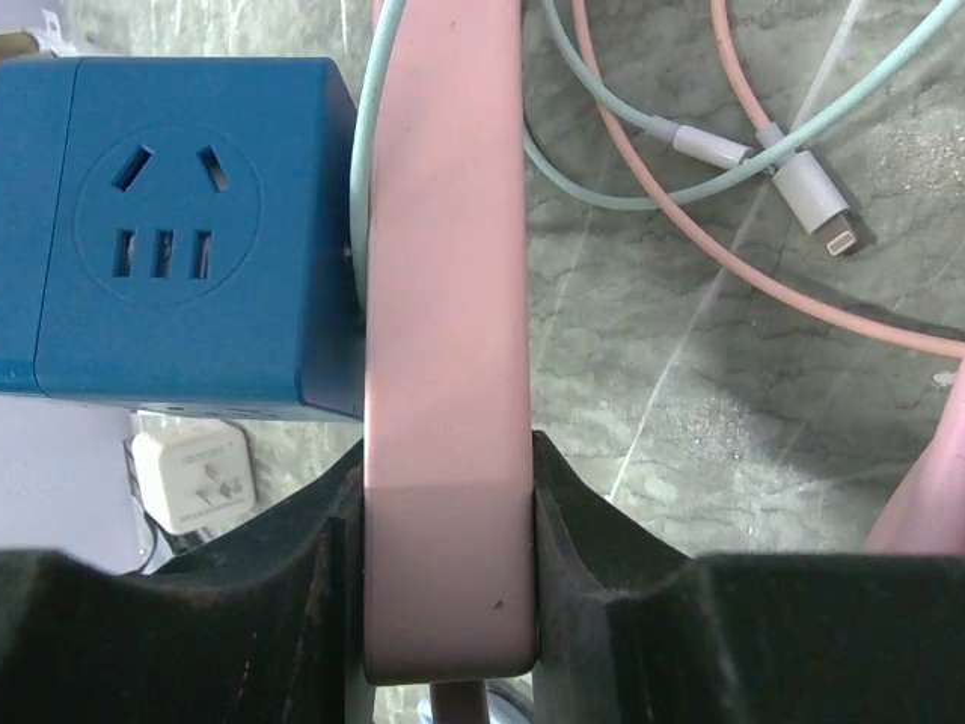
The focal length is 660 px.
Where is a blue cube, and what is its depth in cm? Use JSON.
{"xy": [156, 282], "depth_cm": 10.3}
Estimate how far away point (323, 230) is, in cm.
10.5
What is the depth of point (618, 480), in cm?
18.6
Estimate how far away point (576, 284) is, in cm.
18.4
